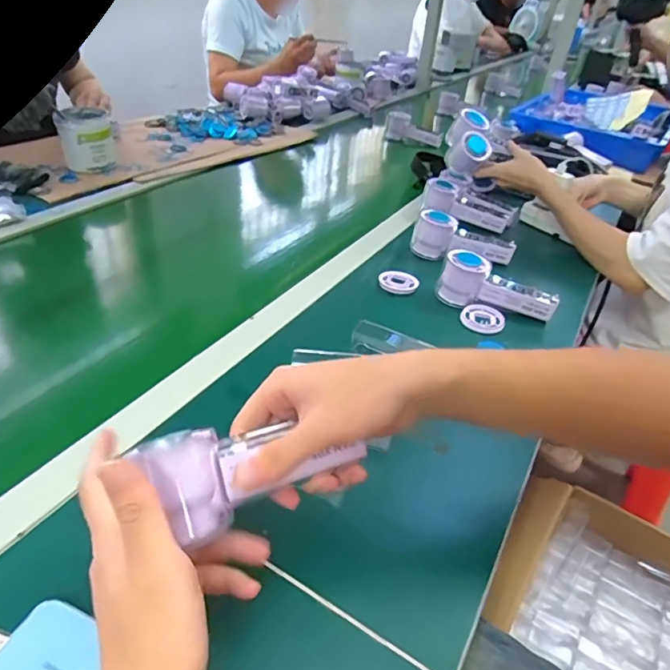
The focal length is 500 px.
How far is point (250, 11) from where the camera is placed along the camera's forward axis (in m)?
1.590

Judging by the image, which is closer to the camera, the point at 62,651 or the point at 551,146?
the point at 62,651

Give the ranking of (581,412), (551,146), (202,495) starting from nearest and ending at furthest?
(202,495)
(581,412)
(551,146)

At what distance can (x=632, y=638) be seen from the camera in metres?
0.801

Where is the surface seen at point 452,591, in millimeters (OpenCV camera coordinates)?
(97, 211, 415)

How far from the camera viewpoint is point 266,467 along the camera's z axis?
0.950 feet

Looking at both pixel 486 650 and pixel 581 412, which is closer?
pixel 581 412

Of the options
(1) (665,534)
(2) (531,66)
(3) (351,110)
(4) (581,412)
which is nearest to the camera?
(4) (581,412)

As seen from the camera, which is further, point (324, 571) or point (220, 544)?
point (324, 571)

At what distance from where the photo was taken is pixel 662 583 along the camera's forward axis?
2.804 feet

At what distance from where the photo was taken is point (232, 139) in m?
1.147

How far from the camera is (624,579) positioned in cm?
87.3

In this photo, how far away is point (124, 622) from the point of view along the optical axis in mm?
230

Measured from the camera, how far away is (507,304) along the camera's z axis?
2.090 ft

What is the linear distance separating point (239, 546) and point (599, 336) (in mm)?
775

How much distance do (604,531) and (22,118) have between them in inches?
48.58

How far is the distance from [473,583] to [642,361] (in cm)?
22.4

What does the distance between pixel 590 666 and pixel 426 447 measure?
23.45 inches

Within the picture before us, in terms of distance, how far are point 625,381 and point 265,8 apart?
1.790m

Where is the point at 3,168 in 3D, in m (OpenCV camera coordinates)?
(-0.566, -0.284, 0.845)

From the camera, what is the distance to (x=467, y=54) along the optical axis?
6.545ft

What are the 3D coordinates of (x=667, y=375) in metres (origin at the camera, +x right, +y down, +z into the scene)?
(0.217, 0.026, 0.330)

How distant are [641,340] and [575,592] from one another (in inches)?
17.21
